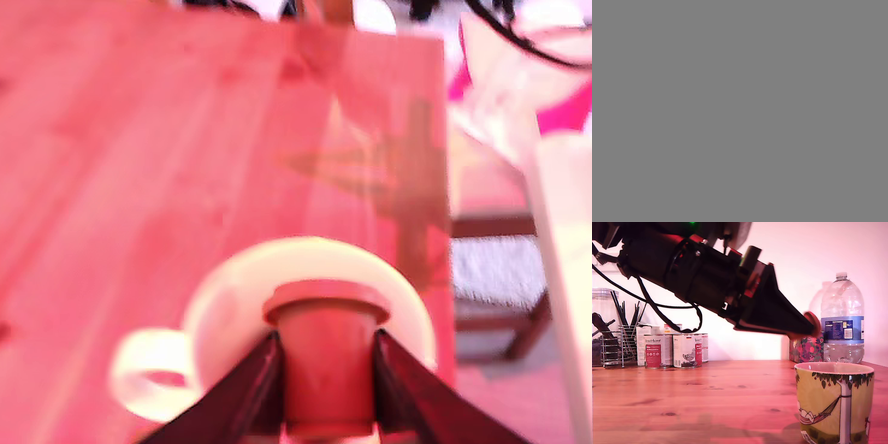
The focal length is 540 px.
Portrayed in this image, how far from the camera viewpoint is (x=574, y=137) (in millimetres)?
362

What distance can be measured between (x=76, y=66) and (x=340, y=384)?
39.6cm

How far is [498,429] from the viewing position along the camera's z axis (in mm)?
81

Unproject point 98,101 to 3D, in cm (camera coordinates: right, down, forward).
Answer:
(-14.3, -8.7, 39.6)

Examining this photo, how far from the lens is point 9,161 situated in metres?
0.35

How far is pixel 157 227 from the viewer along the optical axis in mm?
315

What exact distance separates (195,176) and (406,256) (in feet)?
0.46

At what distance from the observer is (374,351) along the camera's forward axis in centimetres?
11.6

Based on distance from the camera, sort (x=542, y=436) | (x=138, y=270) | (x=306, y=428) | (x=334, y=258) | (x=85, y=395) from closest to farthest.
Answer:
(x=306, y=428) < (x=334, y=258) < (x=85, y=395) < (x=138, y=270) < (x=542, y=436)

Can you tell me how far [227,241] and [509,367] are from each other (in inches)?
35.48

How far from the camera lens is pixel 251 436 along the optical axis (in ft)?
0.29

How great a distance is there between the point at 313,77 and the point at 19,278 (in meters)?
0.26

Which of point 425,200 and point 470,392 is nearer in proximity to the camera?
point 425,200

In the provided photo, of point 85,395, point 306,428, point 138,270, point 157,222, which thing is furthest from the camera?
point 157,222

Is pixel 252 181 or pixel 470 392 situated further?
pixel 470 392

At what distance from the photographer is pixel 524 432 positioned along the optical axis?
3.152 feet

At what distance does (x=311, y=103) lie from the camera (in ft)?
1.33

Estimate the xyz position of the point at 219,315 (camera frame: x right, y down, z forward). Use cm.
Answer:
(-2.8, 3.4, 19.7)

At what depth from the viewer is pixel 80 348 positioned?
260 mm

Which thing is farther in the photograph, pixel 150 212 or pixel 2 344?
pixel 150 212

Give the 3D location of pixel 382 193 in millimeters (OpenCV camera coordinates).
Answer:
(54, -18, 341)

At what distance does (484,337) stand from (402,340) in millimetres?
975

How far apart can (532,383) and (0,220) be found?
988 millimetres
